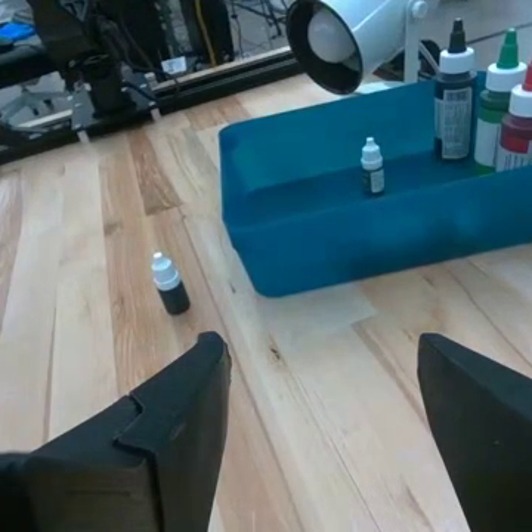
1. how far ahead along the gripper direction is the blue tray at (396, 222)
I need it in centimetres. Tell me briefly.
The blue tray at (396, 222) is 20.8cm ahead.
2. what sideways move puts the gripper in line with the blue tray at (396, 222)? I need it in centimetres. Tell me briefly.
Estimate: 6.6cm right.
